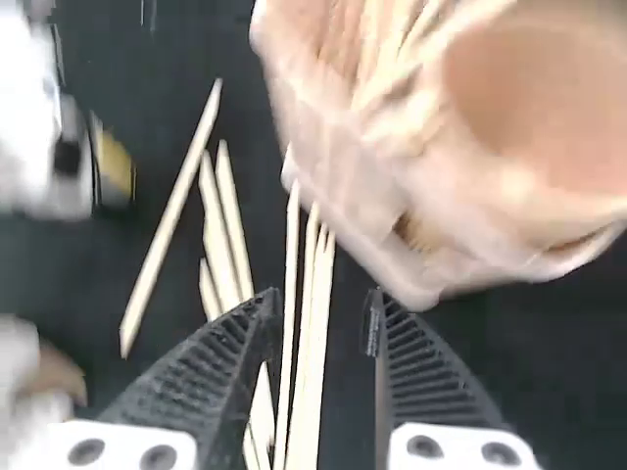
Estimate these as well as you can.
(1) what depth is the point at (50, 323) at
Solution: 295 millimetres
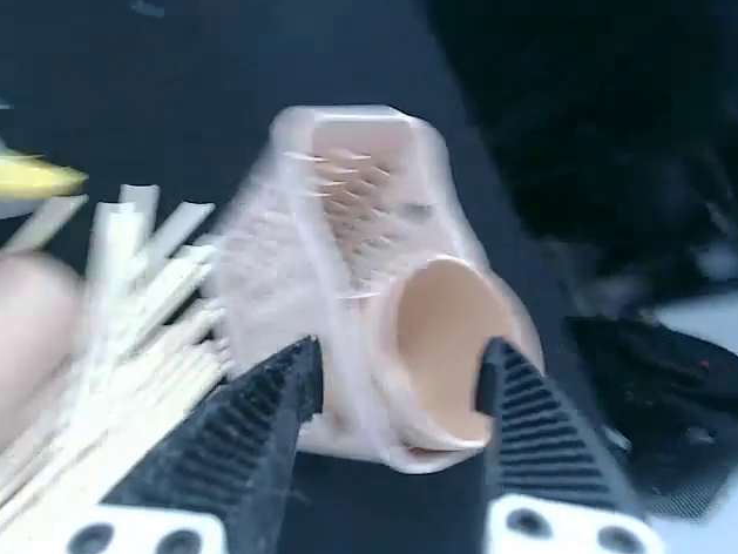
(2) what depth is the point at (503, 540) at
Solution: 74 millimetres
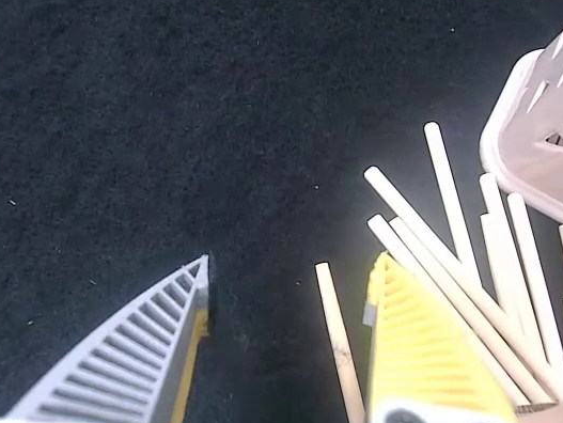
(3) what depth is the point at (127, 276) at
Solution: 171 millimetres
